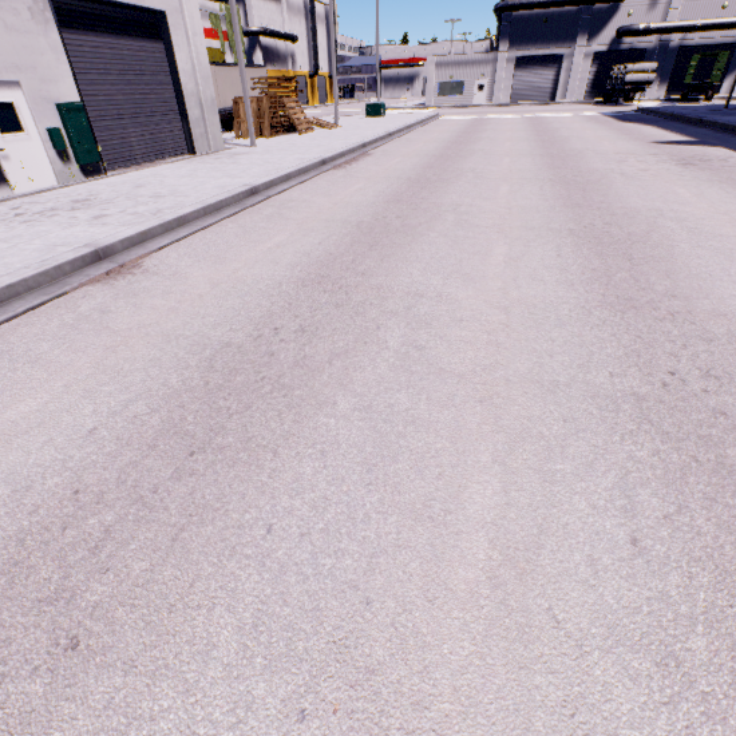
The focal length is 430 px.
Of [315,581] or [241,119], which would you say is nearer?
[315,581]

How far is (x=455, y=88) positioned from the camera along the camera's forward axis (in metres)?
53.2

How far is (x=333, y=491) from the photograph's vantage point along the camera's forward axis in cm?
271

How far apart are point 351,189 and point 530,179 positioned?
474cm

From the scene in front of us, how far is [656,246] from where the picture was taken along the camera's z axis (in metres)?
6.68

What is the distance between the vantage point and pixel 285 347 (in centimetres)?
431

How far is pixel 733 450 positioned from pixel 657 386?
30.4 inches

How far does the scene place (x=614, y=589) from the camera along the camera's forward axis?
2.16 metres

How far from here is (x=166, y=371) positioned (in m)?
3.97

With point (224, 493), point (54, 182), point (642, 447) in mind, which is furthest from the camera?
point (54, 182)

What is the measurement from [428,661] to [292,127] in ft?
91.9

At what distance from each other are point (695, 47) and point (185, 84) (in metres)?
55.0

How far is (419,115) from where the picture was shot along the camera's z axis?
35.3 meters

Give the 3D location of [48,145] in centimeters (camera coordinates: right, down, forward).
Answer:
(-896, -623, 1186)

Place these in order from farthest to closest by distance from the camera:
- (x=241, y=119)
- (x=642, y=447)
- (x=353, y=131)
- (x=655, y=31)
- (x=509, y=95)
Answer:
1. (x=509, y=95)
2. (x=655, y=31)
3. (x=353, y=131)
4. (x=241, y=119)
5. (x=642, y=447)

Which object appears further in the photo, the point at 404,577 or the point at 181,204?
the point at 181,204

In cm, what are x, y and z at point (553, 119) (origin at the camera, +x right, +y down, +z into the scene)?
(1244, -1673, 2989)

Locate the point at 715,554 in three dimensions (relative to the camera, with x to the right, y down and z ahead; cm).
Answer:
(185, 100, 232)

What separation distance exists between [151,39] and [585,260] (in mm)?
17384

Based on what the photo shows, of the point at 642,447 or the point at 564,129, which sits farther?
the point at 564,129

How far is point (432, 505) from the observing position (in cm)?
262

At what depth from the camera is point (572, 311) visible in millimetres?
4871

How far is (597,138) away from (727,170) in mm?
8921
